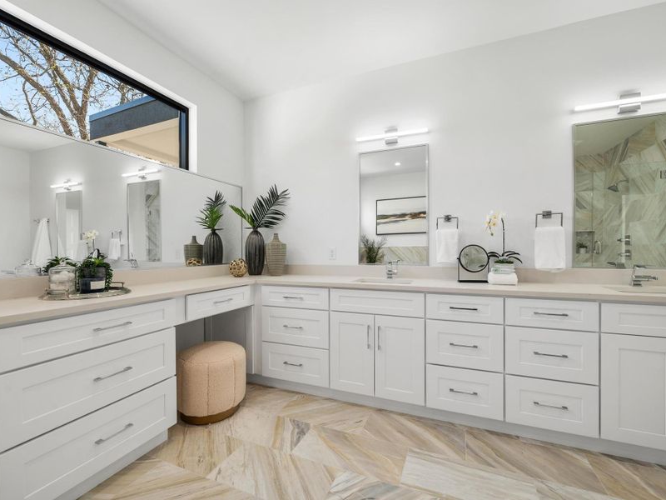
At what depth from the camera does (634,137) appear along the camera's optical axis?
2.08 m

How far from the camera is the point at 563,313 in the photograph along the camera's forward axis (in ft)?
5.75

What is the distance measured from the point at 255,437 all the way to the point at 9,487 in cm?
104

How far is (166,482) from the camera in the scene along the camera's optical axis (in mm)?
1521

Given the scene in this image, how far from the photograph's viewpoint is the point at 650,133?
2040mm

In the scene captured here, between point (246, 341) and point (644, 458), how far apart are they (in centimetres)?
250

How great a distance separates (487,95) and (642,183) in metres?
1.18

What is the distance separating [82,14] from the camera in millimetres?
1969

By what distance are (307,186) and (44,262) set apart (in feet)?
6.38

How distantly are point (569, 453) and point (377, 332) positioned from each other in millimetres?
1208

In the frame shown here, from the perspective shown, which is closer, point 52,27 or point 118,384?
point 118,384

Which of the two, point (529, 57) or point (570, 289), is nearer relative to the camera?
point (570, 289)

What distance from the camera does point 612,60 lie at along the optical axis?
83.4 inches

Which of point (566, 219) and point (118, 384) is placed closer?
point (118, 384)

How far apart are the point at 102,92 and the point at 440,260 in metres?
2.65

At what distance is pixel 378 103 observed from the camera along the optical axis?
2766 millimetres

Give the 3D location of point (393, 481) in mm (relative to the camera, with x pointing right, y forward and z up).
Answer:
(289, 1530, -1103)

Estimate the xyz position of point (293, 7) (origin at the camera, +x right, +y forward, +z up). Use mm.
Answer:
(-253, 2068, 1555)

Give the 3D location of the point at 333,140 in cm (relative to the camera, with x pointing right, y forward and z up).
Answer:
(1, 292, 100)

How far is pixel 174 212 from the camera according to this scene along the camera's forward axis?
8.51 ft

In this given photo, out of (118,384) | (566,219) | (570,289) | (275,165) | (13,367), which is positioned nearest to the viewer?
(13,367)

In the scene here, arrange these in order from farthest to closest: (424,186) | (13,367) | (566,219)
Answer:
(424,186) > (566,219) > (13,367)

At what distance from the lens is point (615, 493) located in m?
1.43
